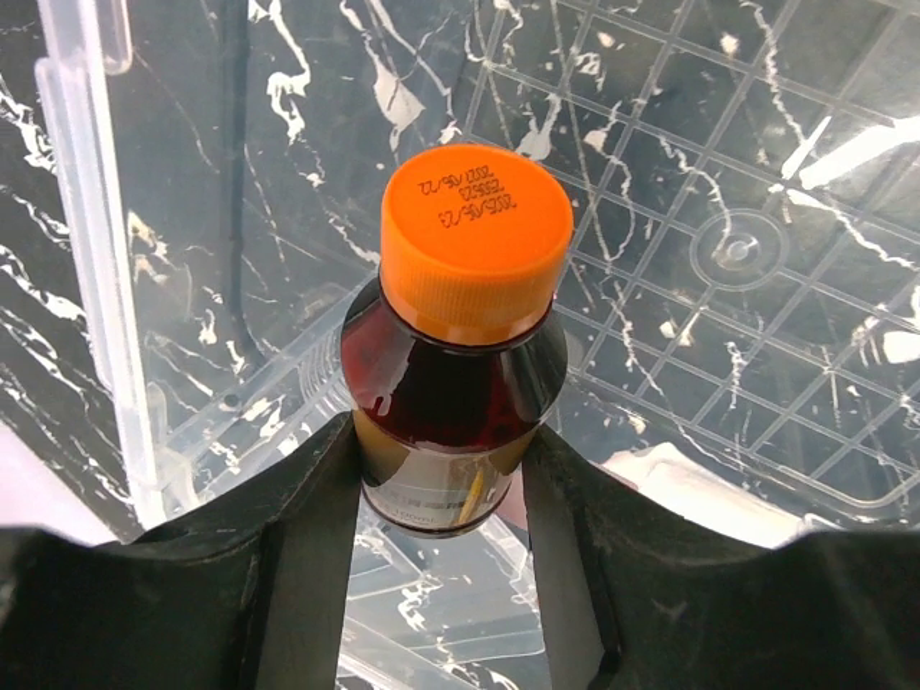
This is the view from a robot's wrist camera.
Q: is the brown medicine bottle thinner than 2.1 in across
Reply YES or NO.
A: YES
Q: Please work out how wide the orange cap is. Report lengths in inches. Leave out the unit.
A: 1.0
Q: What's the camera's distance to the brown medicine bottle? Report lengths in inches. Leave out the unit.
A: 3.3
